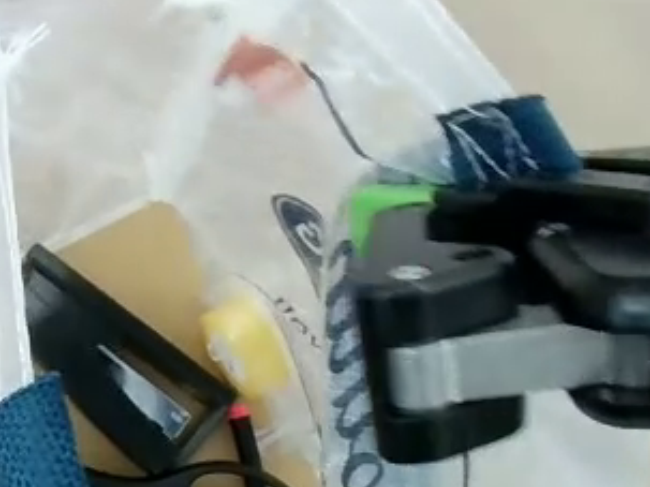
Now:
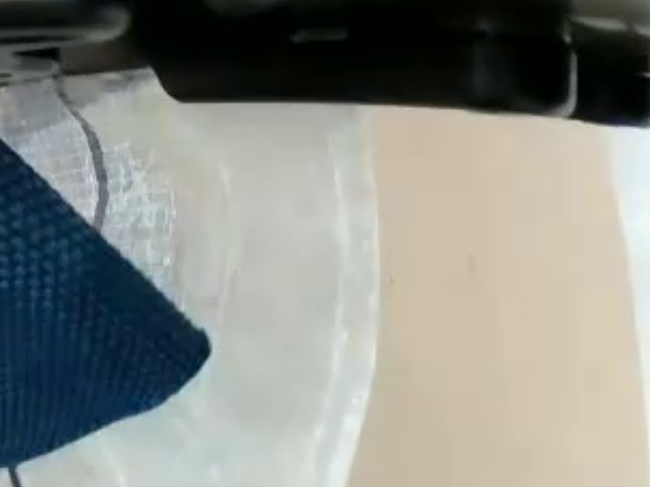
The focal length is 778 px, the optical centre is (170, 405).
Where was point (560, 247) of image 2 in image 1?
out of view
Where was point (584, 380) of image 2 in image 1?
out of view
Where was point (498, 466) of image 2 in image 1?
out of view
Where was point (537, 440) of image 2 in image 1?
out of view
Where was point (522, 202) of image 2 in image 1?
out of view
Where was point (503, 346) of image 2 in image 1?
out of view
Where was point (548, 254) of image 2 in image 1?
out of view
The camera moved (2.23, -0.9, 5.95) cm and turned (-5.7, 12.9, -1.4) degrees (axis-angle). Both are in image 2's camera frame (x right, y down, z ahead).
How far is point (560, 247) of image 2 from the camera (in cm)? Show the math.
Match in image 1: out of view, so can't triangulate
Depth ~ 52.8 cm
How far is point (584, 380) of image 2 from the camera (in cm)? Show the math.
Match in image 1: out of view, so can't triangulate
Depth ~ 55.7 cm
